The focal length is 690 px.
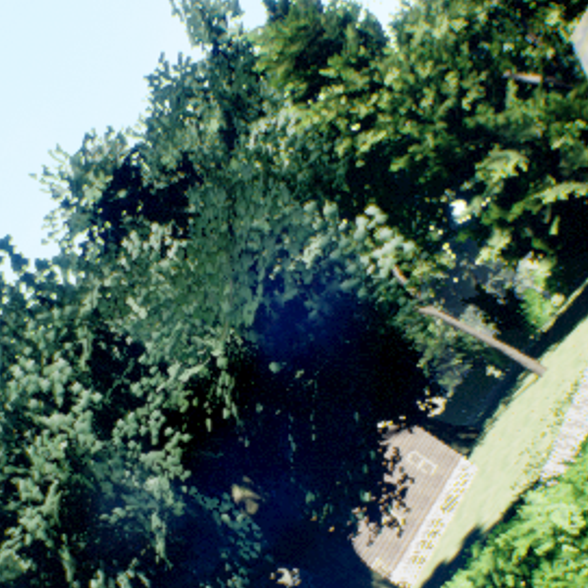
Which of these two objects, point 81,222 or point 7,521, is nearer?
point 7,521

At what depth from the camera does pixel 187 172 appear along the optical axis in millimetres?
53339

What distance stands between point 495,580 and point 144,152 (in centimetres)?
4655

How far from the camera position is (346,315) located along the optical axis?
10.9m

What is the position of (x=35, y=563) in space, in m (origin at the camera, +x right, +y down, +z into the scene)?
(-4.50, 4.66, 11.04)

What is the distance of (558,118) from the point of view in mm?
39575

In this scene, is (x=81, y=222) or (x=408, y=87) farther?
(x=81, y=222)

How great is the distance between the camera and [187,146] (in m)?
52.0

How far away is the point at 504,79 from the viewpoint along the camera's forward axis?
4247cm

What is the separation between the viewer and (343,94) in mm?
43600

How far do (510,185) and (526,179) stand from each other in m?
0.80

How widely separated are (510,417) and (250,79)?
30.3m

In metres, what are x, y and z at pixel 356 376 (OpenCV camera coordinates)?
(1.01, 1.46, 12.02)

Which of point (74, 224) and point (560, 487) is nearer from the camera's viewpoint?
point (560, 487)

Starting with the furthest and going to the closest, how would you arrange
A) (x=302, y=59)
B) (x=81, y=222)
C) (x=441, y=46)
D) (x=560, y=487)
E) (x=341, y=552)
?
(x=81, y=222) → (x=302, y=59) → (x=441, y=46) → (x=341, y=552) → (x=560, y=487)

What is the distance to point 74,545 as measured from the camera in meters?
9.72

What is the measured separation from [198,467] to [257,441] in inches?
59.2

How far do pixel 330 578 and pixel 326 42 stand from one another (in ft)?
120

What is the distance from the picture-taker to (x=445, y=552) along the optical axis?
29.9m

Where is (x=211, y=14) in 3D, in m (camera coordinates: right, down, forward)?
(-6.70, -20.62, 56.34)

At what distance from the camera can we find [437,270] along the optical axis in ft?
145

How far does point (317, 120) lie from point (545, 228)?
13.5 meters

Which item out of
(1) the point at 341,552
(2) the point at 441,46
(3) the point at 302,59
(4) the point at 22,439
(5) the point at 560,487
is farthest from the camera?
(3) the point at 302,59
